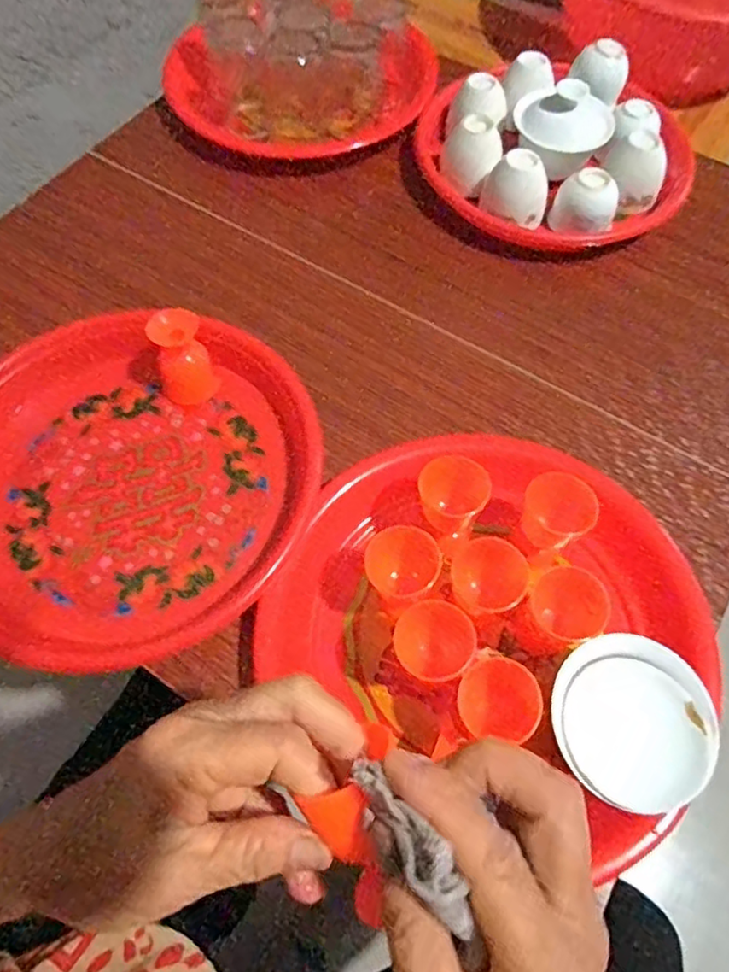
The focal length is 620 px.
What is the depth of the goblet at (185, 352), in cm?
43.5
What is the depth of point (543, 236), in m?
0.505
